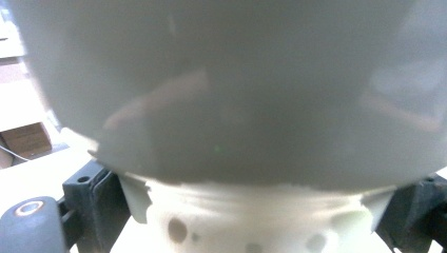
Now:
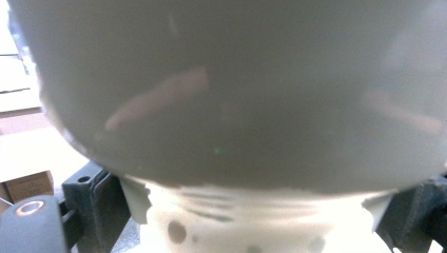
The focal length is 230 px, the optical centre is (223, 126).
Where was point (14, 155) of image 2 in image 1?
[13, 106]
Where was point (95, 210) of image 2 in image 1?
on the gripper
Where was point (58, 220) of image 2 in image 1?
on the gripper
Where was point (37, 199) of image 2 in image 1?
on the gripper
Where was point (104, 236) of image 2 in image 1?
on the gripper
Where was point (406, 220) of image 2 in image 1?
on the gripper
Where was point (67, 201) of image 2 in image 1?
on the gripper
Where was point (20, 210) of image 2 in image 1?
on the gripper
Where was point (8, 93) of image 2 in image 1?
out of view
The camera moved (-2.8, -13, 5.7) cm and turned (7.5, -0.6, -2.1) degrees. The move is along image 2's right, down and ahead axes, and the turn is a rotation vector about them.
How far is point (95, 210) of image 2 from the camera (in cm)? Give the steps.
Match in image 1: it moves with the camera, so can't triangulate
Depth by eye ≈ 6.8 cm
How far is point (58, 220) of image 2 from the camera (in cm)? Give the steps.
Match in image 1: it moves with the camera, so can't triangulate
Depth by eye ≈ 5.8 cm
